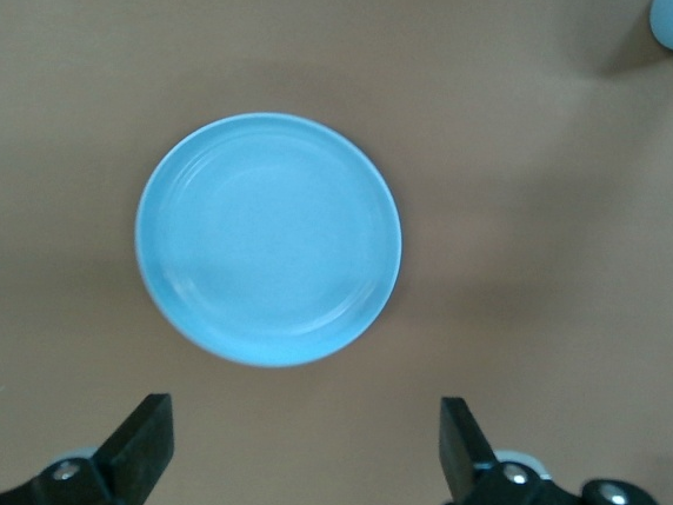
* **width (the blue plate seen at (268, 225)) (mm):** 200
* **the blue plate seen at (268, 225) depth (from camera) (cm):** 35.5
